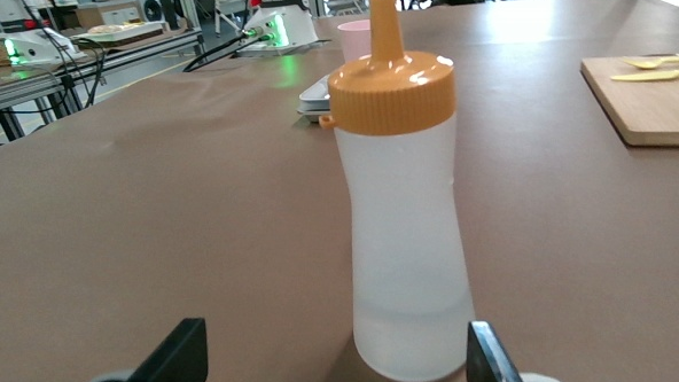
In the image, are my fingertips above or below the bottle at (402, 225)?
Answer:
Below.
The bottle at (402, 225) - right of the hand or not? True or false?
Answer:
True.
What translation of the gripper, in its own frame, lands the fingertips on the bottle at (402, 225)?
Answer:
Right by 2.5 cm, up by 3.3 cm, forward by 2.7 cm.
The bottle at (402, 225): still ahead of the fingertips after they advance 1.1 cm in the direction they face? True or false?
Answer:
True.
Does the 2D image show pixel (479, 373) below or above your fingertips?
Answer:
Below.
